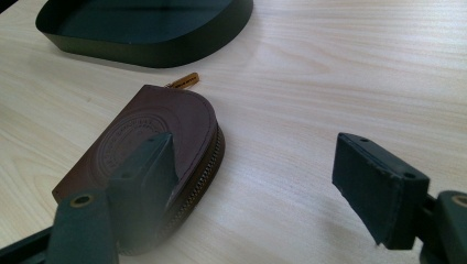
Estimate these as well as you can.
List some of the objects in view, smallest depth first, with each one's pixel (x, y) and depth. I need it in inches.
1. brown leather pouch: [198, 142]; 5.6 in
2. dark green tray: [147, 33]; 10.6 in

